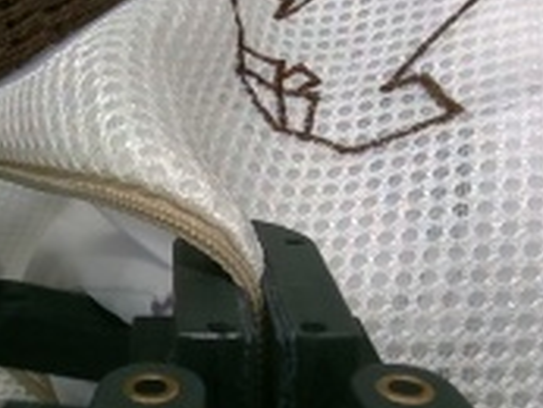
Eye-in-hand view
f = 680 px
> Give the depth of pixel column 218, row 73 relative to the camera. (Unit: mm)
166
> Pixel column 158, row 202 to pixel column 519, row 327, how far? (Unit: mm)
76
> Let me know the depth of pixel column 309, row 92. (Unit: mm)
173
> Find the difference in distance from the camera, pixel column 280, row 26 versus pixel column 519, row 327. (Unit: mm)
45
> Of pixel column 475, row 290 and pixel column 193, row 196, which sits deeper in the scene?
pixel column 475, row 290
